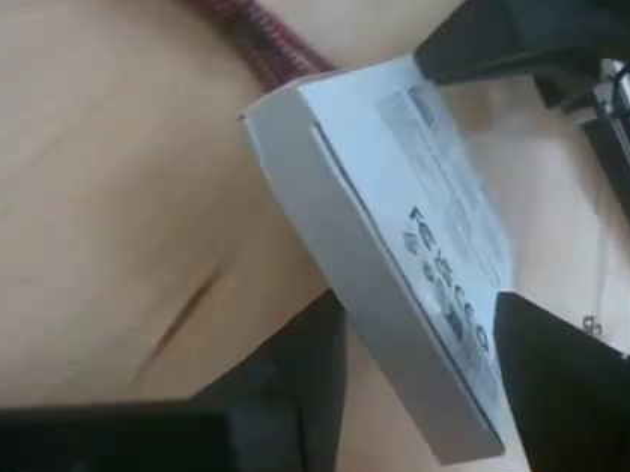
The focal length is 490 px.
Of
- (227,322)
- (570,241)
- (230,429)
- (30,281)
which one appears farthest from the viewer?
(570,241)

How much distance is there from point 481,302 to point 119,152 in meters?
0.09

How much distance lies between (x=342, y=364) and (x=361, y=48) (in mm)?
120

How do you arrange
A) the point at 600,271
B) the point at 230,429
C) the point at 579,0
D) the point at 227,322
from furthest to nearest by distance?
the point at 600,271
the point at 579,0
the point at 227,322
the point at 230,429

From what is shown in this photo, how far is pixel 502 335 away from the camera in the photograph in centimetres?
9.2

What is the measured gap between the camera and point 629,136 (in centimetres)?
37.6

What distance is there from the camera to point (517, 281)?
0.23 meters

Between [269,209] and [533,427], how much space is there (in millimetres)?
84

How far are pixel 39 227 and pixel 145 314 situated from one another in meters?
0.03

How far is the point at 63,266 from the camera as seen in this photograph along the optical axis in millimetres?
99

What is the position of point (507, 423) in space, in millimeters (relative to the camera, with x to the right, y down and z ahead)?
(41, 40, 99)

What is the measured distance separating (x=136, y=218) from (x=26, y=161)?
22 mm

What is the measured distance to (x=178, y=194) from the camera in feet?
0.39

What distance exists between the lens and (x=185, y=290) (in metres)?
0.11

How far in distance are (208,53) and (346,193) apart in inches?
2.62

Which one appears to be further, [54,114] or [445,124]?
[445,124]

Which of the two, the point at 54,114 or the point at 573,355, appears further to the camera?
the point at 54,114

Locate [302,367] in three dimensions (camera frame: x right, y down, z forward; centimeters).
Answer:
(-0.2, 1.9, 7.0)

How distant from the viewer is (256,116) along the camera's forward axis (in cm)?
8.7

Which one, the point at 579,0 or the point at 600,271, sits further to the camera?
the point at 600,271

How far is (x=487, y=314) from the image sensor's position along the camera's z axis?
0.10 meters

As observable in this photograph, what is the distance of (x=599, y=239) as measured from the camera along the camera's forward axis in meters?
0.33

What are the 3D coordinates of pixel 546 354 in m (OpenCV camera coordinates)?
(0.038, 0.019, 0.076)
